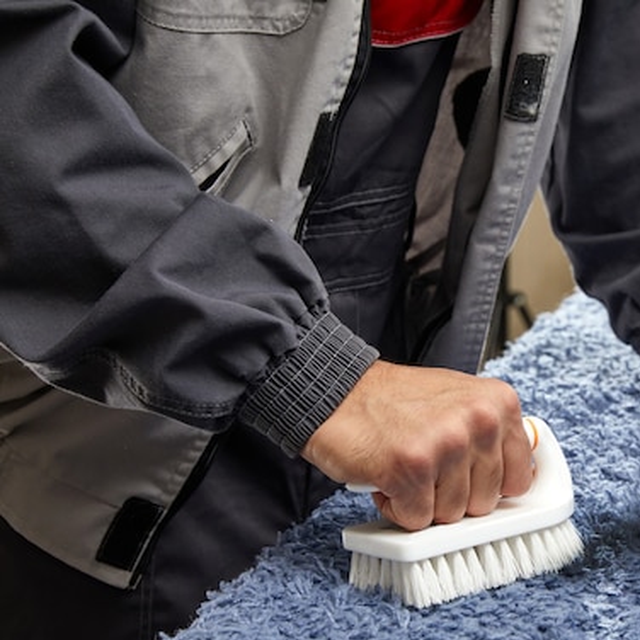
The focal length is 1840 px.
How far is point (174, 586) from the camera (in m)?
1.193
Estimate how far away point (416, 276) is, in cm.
139.4
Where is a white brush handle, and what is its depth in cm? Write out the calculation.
Location: (482, 528)
Edge pixels: (351, 550), (571, 479)
Size in the image = √((571 − 351)² + (550 − 479)²) = 231 px
True size ≈ 12.8 cm
Distance = focal length × true size / size in the image = 1840 × 12.8 / 231 = 102.0 cm
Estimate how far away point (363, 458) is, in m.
1.002
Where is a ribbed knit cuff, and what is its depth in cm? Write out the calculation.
Location: (308, 385)
Edge pixels: (264, 434), (353, 334)
Size in the image = √((353 − 264)² + (434 − 334)²) = 134 px
True size ≈ 7.3 cm
Distance = focal length × true size / size in the image = 1840 × 7.3 / 134 = 100.2 cm
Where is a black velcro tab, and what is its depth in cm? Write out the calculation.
Location: (130, 533)
Edge pixels: (109, 564), (148, 501)
Size in the image = √((148 − 109)² + (564 − 501)²) = 74 px
True size ≈ 4.6 cm
Distance = focal length × true size / size in the image = 1840 × 4.6 / 74 = 114.4 cm
